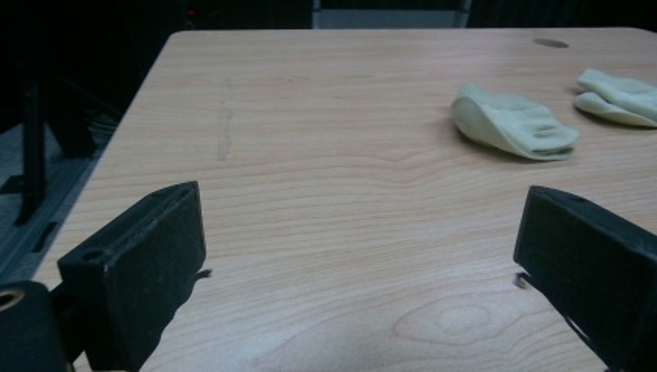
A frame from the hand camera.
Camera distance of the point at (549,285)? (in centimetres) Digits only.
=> 8.1
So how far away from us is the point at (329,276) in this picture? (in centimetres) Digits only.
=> 16.0
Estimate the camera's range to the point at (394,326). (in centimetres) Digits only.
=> 14.2
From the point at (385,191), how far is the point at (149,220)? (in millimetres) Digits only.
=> 161
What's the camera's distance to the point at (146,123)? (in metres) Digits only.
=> 0.269
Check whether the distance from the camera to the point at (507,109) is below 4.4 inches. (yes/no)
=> no
